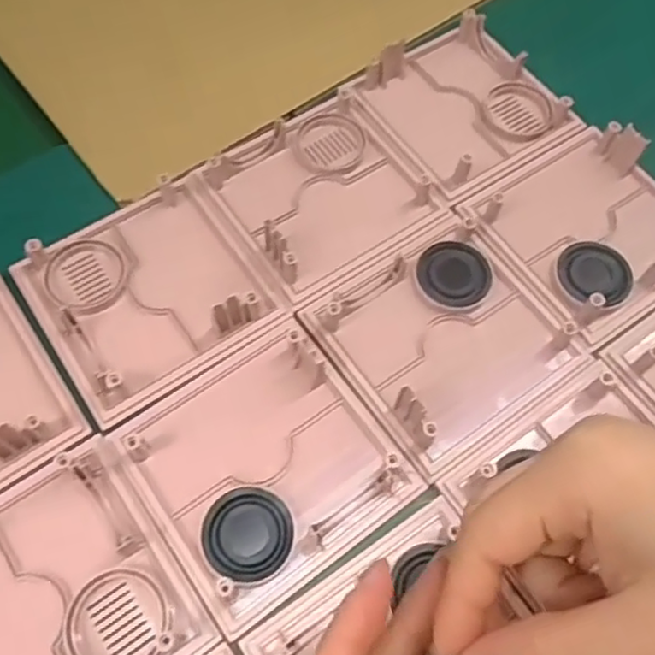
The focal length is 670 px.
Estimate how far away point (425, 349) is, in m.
0.329
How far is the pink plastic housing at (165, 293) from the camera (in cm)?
33.6
